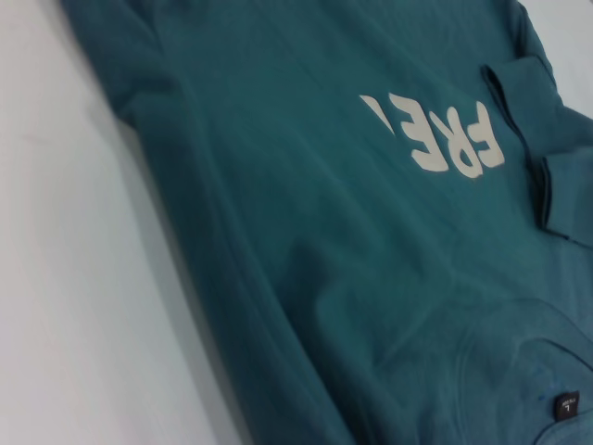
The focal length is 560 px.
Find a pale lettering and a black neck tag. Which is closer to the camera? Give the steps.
Pale lettering: pixel (434, 161), depth ~ 34.4 cm
Black neck tag: pixel (565, 406), depth ~ 31.2 cm
Comparison: 31.2 < 34.4
Closer: black neck tag
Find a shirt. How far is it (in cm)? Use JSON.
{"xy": [306, 278], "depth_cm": 22.6}
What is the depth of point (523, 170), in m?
0.421
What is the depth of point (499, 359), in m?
0.295
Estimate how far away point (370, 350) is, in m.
0.232
